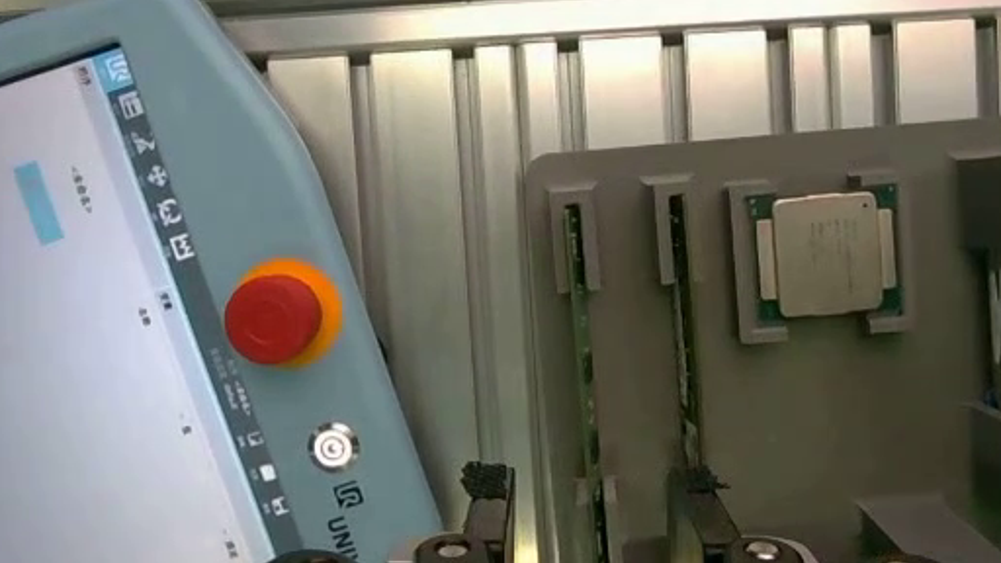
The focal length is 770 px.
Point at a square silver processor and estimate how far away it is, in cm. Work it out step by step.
Pixel: (827, 249)
Endpoints: (824, 194), (832, 313)
Apparent size = √((832 − 824)² + (313 − 194)²) = 119 px
Actual size ≈ 4.3 cm
Depth = focal length × actual size ÷ apparent size = 770 × 4.3 ÷ 119 = 27.8 cm
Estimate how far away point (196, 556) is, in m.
0.275
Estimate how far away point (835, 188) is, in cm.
28.7
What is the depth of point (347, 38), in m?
0.292
